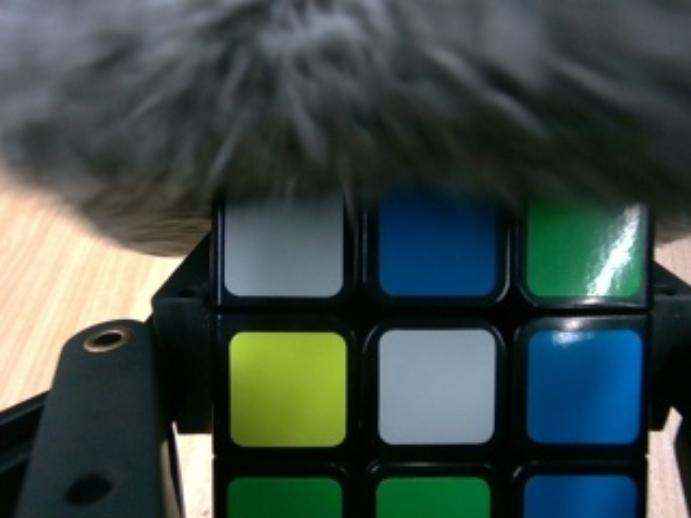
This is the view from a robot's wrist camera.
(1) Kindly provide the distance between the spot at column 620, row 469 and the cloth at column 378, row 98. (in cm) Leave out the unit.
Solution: 6.3
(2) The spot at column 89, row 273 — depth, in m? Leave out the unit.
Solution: 0.232
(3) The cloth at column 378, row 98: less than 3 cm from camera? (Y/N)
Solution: N.
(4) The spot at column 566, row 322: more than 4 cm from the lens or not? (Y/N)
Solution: Y.
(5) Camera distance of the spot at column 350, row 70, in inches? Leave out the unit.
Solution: 2.4
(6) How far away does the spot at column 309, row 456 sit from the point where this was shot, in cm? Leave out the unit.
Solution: 7.0
